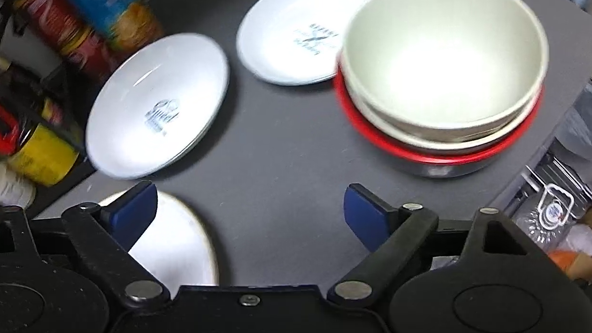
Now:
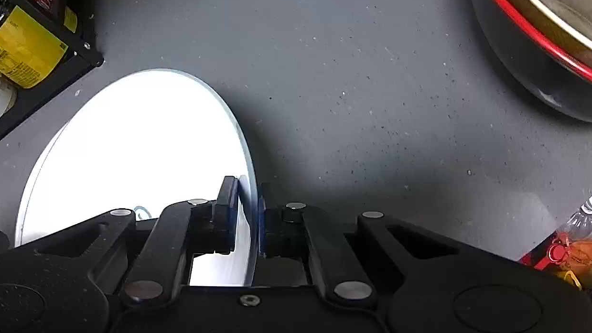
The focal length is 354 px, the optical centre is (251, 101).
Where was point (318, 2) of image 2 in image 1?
[257, 114]
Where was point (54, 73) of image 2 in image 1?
[69, 174]
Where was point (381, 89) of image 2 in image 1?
[299, 175]
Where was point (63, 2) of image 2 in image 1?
[70, 116]
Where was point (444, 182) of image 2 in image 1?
[343, 232]
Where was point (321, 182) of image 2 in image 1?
[262, 240]
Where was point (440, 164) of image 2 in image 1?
[339, 221]
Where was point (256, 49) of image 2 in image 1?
[216, 153]
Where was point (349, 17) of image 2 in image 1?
[277, 125]
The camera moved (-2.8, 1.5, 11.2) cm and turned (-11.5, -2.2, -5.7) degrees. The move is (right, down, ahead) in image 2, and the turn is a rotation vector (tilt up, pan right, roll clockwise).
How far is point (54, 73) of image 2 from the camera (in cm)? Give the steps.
In image 1: (69, 174)
Lens distortion: too large to triangulate
Estimated depth ≈ 30.5 cm
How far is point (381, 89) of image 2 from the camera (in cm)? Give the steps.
In image 1: (299, 175)
Lens distortion: too large to triangulate
Estimated depth ≈ 20.5 cm
